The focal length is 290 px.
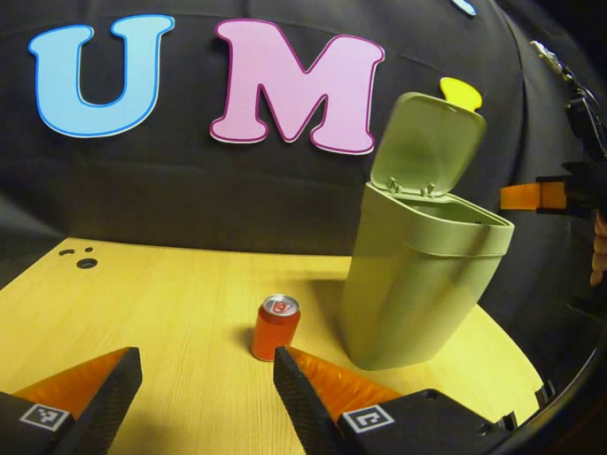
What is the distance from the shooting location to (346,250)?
0.740 meters

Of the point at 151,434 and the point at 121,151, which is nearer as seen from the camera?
the point at 151,434

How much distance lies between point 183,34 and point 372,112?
438 millimetres

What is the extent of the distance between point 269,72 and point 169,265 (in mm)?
536

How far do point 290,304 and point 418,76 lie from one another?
24.83 inches

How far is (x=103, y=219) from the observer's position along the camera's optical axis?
22.05 inches

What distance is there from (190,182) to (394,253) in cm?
45.0

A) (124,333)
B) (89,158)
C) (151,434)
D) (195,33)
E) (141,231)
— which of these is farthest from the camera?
(141,231)

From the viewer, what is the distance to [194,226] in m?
0.633

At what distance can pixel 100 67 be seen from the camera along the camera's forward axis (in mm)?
380

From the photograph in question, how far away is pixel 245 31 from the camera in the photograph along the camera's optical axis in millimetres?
443

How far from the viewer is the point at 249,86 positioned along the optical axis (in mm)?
501

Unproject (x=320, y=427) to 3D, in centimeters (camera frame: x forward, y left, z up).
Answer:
(8.1, -1.5, -8.1)

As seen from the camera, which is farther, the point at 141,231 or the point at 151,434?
the point at 141,231

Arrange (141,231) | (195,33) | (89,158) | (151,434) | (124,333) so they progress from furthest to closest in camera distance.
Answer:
(141,231) > (89,158) > (195,33) > (124,333) > (151,434)

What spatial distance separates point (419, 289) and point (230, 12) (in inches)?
25.11

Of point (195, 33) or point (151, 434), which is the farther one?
point (195, 33)

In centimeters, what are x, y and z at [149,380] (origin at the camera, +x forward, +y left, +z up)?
(29.3, 18.9, -24.3)

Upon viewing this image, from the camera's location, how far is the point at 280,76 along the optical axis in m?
0.505

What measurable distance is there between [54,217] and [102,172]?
0.220 m

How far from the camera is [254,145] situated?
1.854ft

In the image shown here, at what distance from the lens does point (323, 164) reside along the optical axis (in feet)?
2.016

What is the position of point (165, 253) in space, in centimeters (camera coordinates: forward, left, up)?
(64.1, 34.0, -7.6)
